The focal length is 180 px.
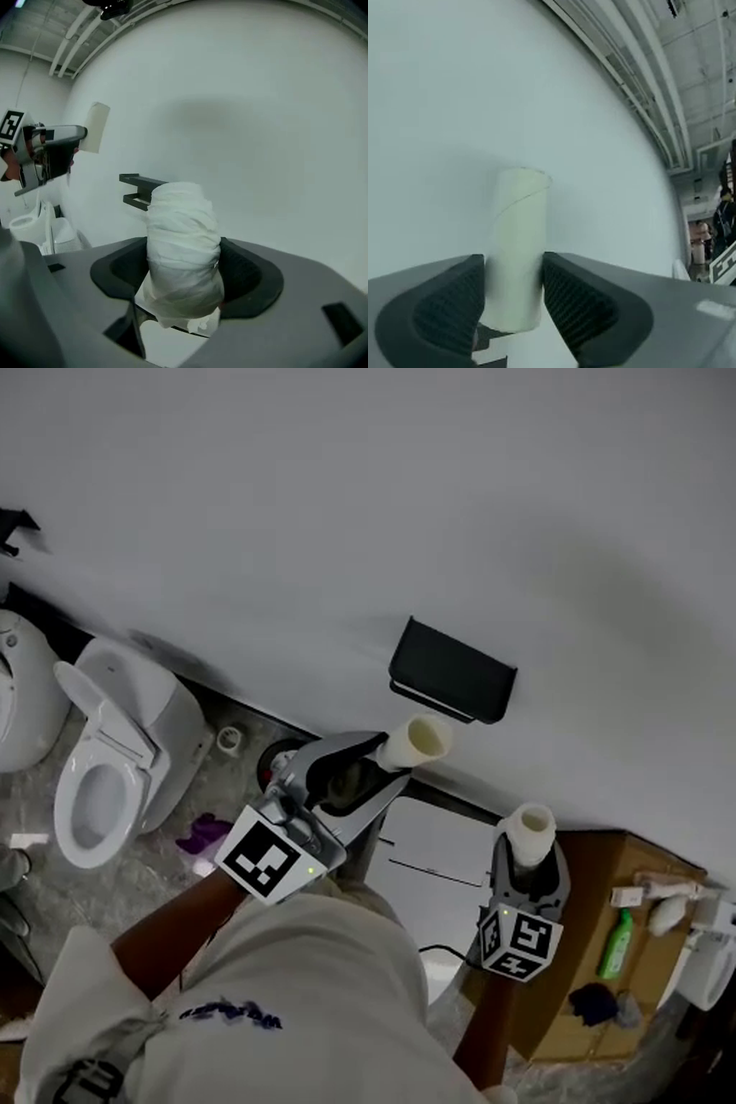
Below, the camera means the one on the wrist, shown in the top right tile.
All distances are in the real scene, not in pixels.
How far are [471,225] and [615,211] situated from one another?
674 millimetres

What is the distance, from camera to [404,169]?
0.221 m

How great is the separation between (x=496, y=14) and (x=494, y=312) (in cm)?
81.3

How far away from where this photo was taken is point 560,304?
104 mm

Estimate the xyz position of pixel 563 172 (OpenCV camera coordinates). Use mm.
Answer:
(35, -34, 551)

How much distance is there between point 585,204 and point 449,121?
1.554 ft

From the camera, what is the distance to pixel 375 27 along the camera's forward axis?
0.577 feet

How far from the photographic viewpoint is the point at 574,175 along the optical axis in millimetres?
597

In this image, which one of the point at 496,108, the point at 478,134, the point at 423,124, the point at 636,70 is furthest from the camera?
the point at 636,70

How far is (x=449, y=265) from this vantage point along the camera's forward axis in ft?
0.290

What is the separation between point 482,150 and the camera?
341mm

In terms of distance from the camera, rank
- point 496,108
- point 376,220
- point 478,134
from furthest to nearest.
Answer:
point 496,108
point 478,134
point 376,220

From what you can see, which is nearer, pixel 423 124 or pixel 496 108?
pixel 423 124

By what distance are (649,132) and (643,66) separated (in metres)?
1.295

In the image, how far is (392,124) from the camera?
0.211 meters

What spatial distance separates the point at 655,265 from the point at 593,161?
43.38 inches

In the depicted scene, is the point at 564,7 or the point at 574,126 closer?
the point at 574,126

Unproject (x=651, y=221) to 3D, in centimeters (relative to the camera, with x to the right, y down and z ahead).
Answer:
(78.3, 30.4, 139.0)

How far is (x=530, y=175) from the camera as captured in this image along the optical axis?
0.392 ft

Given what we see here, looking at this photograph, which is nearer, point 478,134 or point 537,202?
point 537,202

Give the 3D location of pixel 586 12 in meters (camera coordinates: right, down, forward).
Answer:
(0.294, -1.160, 0.963)

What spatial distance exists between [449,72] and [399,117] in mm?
162

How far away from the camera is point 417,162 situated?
0.779 ft
